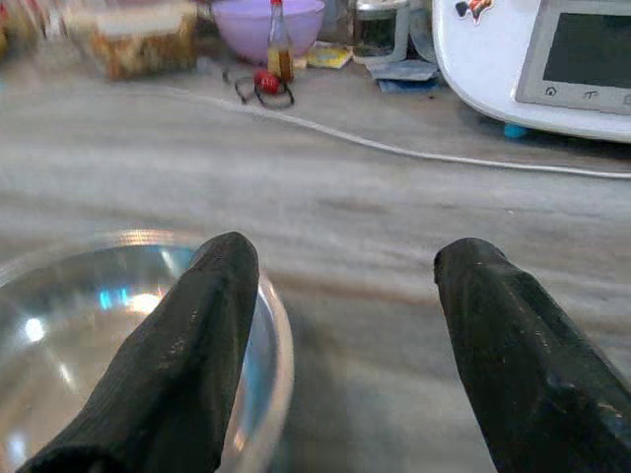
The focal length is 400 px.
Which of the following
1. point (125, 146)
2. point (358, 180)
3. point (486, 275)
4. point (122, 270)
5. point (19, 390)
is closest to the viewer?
point (486, 275)

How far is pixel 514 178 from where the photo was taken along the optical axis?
0.255 meters

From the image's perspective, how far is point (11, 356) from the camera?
16.0 centimetres

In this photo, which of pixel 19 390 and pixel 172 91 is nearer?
pixel 19 390

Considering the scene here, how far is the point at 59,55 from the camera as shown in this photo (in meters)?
0.521

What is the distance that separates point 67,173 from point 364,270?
0.224 meters

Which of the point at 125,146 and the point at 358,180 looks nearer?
the point at 358,180

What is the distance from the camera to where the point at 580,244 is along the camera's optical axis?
0.666 feet

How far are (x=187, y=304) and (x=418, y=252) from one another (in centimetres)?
15.3

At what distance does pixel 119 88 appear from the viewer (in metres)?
0.433

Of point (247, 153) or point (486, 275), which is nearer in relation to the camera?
point (486, 275)

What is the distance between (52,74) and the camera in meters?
0.482

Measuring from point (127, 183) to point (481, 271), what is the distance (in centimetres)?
24.9

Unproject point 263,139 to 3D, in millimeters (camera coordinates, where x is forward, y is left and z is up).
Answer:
(316, 42, 73)

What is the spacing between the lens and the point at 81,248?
174mm

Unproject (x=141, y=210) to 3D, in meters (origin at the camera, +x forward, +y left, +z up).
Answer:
(0.242, 0.106, 0.013)

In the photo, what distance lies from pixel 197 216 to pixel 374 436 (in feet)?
0.514

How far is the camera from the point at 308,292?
18.4 centimetres

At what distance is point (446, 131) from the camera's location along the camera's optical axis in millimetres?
314

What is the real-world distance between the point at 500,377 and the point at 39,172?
1.048 ft

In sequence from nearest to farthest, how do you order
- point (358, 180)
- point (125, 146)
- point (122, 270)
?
point (122, 270)
point (358, 180)
point (125, 146)

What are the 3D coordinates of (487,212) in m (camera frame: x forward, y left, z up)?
(0.228, -0.098, 0.011)

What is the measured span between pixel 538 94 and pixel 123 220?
288 millimetres
